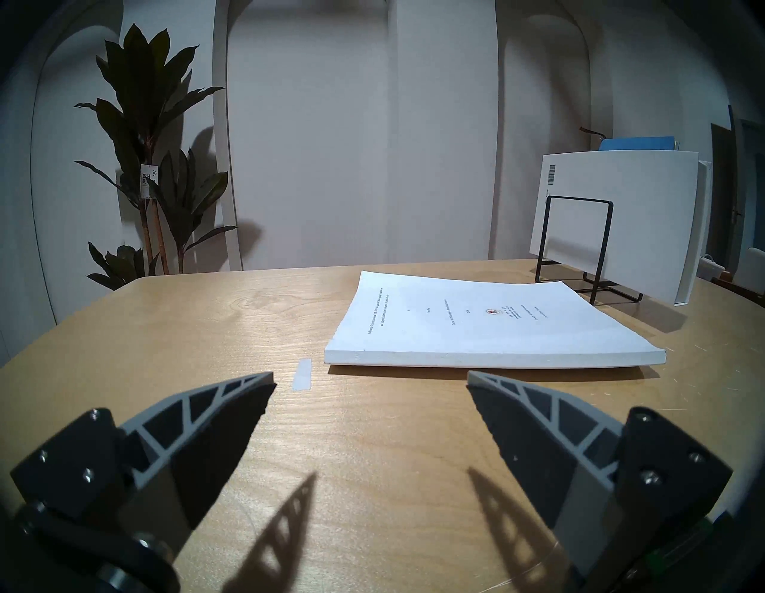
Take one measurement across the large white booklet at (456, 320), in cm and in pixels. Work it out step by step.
True span ~ 29.0 cm
Endpoints: (343, 317), (622, 325)
Apparent span = sqrt((622 - 343)**2 + (325 - 317)**2) = 279 px
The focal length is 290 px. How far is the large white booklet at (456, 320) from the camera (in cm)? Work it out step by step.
Depth = focal length * true span / apparent span = 290 * 29.0 / 279 = 30.1 cm
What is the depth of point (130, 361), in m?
0.247
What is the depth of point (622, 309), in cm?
35.5
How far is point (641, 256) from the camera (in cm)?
30.4
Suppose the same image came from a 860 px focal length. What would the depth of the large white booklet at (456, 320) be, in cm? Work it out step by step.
Depth = focal length * true span / apparent span = 860 * 29.0 / 279 = 89.4 cm
